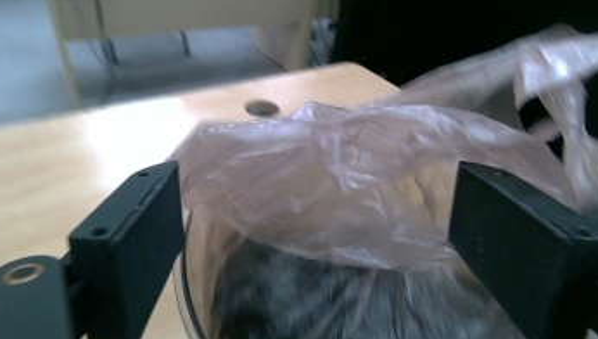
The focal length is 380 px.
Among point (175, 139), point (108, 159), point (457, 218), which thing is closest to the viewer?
point (457, 218)

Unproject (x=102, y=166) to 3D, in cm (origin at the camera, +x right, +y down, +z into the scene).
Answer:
(-20.8, -0.3, 38.5)

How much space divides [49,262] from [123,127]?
428mm

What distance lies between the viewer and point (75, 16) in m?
1.33

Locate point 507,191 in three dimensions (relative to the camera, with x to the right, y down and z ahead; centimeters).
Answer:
(4.5, 0.5, 8.3)

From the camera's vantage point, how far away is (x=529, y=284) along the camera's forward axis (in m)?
0.07

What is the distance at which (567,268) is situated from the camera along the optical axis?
0.219 ft

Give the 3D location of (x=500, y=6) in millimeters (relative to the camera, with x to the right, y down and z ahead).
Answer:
(560, -456, 1052)

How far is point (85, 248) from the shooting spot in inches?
2.44

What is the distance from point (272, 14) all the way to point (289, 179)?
5.982 feet

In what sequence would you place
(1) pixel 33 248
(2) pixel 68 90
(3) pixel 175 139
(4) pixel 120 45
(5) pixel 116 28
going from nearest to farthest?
(1) pixel 33 248
(3) pixel 175 139
(5) pixel 116 28
(2) pixel 68 90
(4) pixel 120 45

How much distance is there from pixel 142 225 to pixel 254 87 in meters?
0.52

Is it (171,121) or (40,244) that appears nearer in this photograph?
(40,244)

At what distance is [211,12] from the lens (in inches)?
64.01

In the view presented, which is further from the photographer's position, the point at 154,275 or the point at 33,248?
the point at 33,248

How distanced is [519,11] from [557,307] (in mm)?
1175

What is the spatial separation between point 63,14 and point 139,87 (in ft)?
1.69

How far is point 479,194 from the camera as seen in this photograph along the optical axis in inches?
3.58

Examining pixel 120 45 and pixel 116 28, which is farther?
pixel 120 45

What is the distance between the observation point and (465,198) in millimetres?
97

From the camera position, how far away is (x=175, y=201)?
0.303 feet

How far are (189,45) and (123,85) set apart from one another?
2.041 feet

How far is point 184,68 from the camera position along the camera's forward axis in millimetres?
2016
